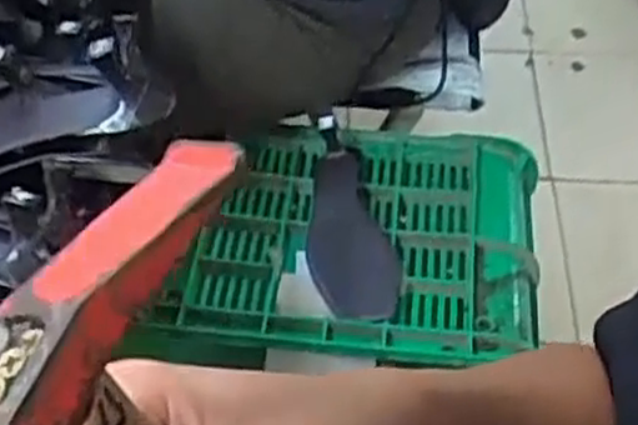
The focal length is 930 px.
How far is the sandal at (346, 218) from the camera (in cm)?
92.1
